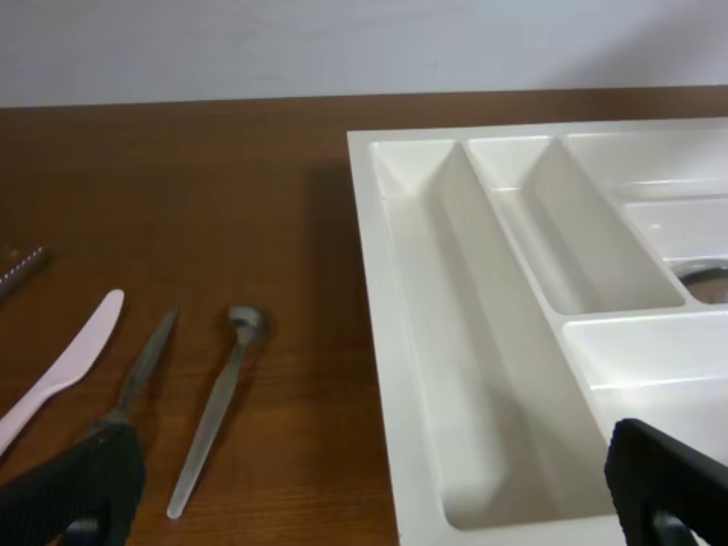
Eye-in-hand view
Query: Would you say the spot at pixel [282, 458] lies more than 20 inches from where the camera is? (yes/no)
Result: no
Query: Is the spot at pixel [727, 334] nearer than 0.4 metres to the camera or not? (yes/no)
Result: yes
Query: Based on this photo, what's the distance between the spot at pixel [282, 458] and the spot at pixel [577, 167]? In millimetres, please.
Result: They're about 296 millimetres apart.
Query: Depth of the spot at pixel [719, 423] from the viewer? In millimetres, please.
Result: The depth is 254 millimetres.
